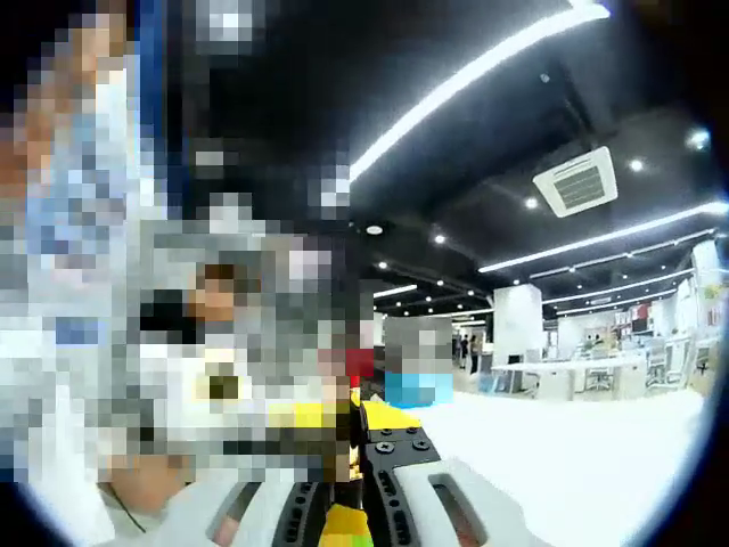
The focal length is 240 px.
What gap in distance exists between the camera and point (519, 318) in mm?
5561

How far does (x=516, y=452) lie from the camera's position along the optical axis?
1.234 ft

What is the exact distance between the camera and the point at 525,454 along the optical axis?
0.356 metres

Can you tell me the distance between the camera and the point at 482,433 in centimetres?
55.6

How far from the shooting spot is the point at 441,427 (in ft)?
2.134

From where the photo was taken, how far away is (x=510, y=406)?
0.816m

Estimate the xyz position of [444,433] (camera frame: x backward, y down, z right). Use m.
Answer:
(-0.595, 0.452, 0.280)

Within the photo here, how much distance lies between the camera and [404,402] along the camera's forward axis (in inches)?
37.60

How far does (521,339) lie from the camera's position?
5344 millimetres

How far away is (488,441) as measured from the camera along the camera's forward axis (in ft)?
1.598
